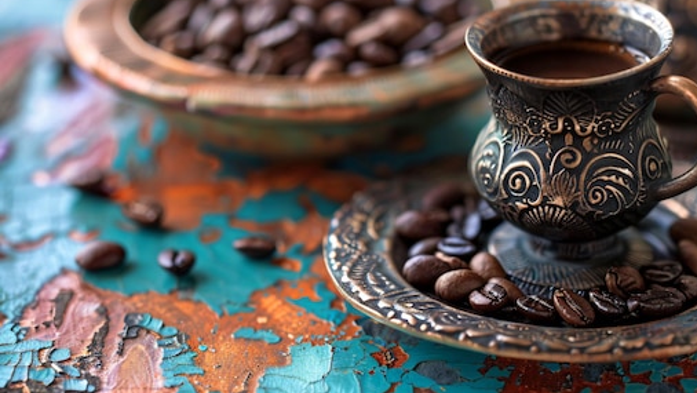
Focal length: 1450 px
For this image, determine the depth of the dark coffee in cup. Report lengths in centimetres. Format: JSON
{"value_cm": 35.0}
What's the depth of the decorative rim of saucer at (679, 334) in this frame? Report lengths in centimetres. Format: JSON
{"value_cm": 31.3}
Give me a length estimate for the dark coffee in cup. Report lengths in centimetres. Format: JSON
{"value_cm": 3.7}
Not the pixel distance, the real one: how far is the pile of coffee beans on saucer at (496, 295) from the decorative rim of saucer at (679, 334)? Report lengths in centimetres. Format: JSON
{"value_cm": 4.4}
